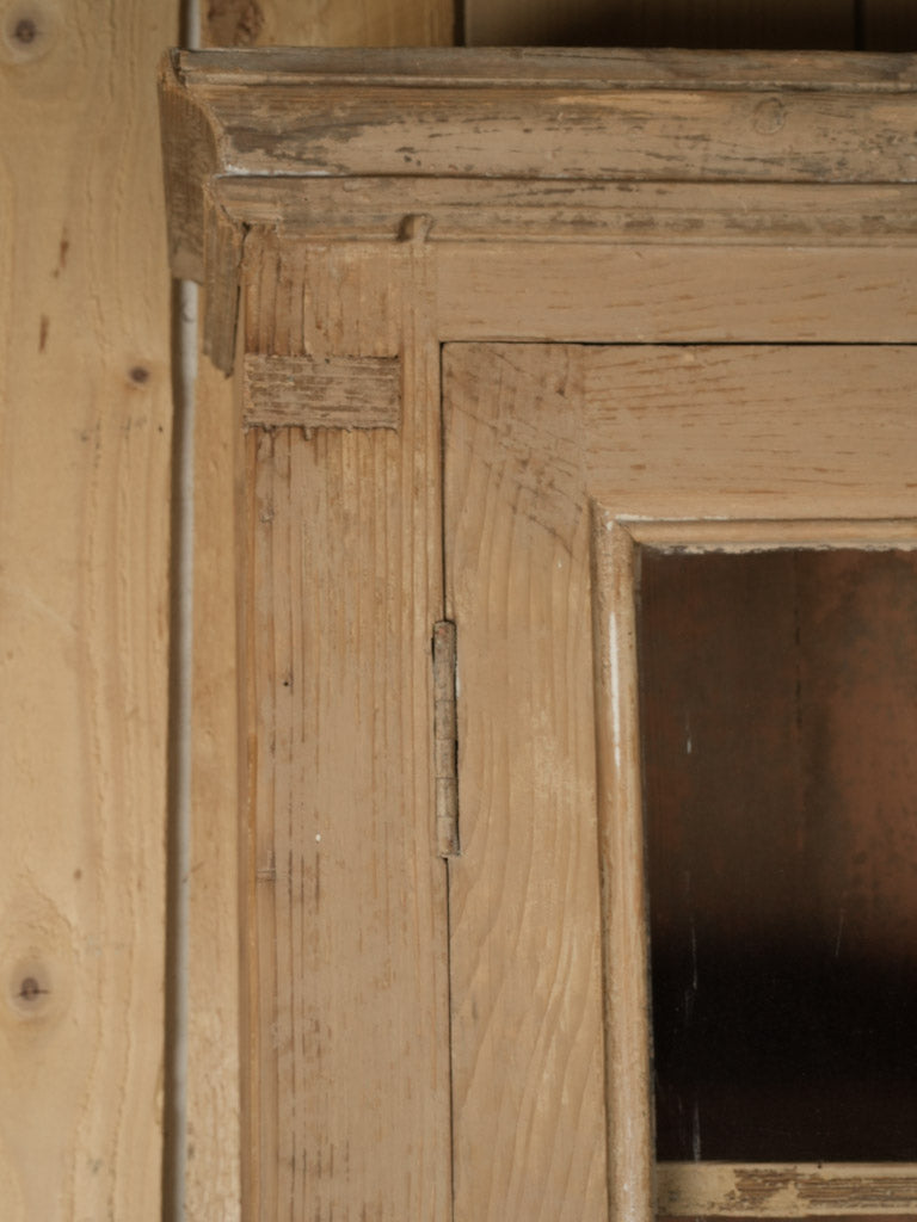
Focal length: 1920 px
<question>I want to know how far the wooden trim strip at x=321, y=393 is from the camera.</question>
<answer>579 mm</answer>
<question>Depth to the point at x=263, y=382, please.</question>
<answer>578 mm</answer>
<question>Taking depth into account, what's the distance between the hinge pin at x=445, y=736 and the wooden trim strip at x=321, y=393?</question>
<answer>110 mm</answer>
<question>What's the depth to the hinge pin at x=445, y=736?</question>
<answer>570 mm</answer>
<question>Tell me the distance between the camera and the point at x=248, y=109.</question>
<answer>569 mm</answer>
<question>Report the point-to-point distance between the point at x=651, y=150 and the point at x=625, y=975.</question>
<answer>247 mm</answer>
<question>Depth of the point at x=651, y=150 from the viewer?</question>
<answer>580 mm</answer>
